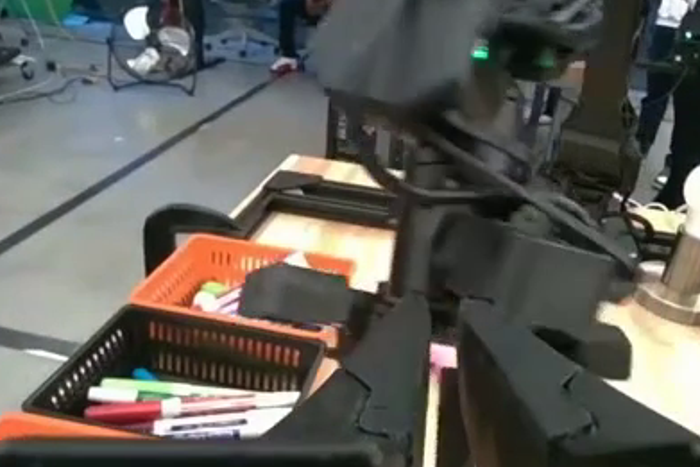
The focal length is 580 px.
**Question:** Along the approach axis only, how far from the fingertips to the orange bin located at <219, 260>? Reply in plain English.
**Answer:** Along the tool axis, the orange bin located at <219, 260> sits beyond the tool tip by 15.2 in.

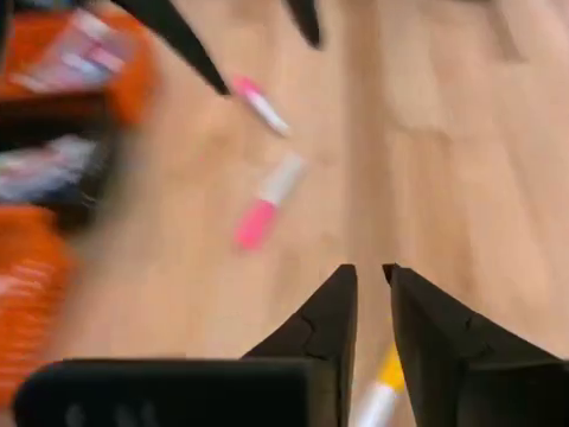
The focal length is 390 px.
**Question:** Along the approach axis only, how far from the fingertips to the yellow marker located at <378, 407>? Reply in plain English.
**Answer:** Along the tool axis, the yellow marker located at <378, 407> sits beyond the tool tip by 2.4 in.

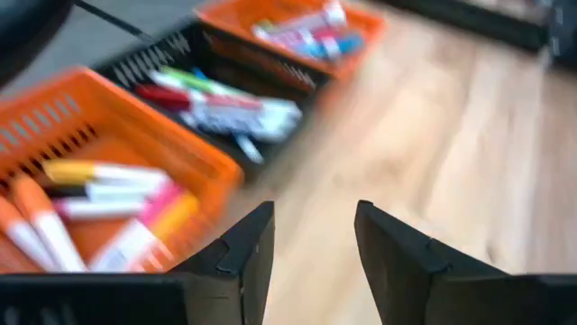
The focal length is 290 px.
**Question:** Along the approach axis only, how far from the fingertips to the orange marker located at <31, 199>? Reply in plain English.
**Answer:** Along the tool axis, the orange marker located at <31, 199> sits beyond the tool tip by 2.5 in.

